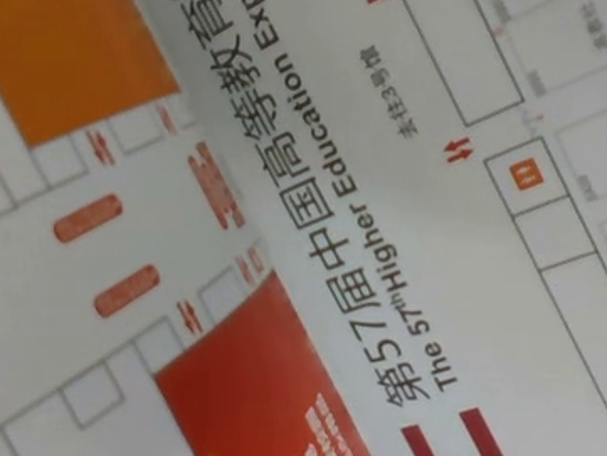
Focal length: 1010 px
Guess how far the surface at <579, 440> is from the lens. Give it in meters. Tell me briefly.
Looking through the camera, the surface at <579, 440> is about 0.183 m away.

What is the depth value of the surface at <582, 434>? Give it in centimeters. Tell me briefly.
From the viewpoint of this photo, the surface at <582, 434> is 18.2 cm away.

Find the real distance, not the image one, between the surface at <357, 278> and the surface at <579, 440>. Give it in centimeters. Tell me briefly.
Measured in 3D, the distance from the surface at <357, 278> to the surface at <579, 440> is 5.0 cm.

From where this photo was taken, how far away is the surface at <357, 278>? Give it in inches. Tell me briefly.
The distance between the lens and the surface at <357, 278> is 7.4 in.

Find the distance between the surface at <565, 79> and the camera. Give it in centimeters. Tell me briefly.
The depth of the surface at <565, 79> is 16.0 cm.

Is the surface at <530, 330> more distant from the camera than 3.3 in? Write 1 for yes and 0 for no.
1

